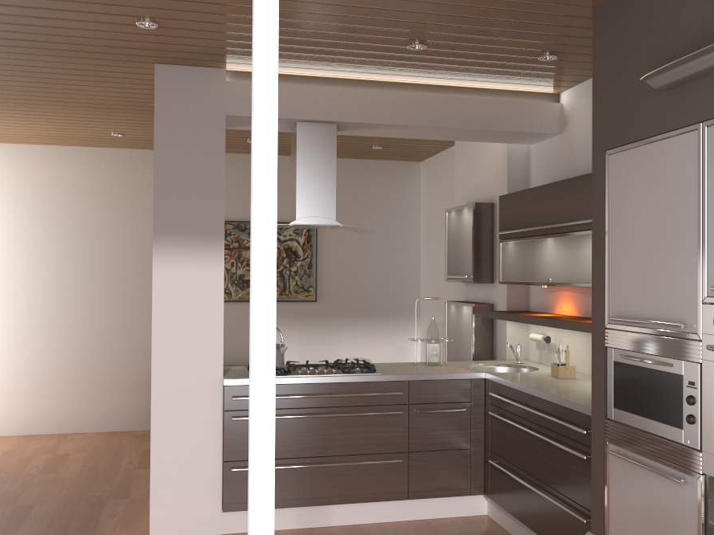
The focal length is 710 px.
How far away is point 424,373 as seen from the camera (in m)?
4.37

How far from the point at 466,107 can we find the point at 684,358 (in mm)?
2385

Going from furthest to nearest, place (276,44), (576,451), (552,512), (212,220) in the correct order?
1. (212,220)
2. (552,512)
3. (576,451)
4. (276,44)

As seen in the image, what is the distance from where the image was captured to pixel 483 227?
17.3ft

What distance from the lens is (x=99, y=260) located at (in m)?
6.77

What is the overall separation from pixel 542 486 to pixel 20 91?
13.3ft

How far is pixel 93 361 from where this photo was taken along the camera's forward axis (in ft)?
22.1

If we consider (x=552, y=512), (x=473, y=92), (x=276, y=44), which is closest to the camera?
(x=276, y=44)

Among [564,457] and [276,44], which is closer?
[276,44]

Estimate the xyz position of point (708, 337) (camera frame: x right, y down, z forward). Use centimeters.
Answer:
(120, 24, 244)

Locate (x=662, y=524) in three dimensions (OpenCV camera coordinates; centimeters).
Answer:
(115, 97, 269)

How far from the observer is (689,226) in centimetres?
256

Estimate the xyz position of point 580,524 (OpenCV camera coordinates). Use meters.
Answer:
(1.04, 1.20, 3.32)

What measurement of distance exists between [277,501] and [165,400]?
0.87m

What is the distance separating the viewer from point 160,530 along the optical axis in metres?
4.04

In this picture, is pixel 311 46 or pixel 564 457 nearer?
pixel 564 457

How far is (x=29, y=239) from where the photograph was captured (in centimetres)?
663

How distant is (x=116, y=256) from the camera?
22.3 ft

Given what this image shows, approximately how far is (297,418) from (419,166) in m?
4.00

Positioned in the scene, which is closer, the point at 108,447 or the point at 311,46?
the point at 311,46

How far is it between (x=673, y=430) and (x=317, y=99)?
2694 mm

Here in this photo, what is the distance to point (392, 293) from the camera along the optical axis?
24.3 ft

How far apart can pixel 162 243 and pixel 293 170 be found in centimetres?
92
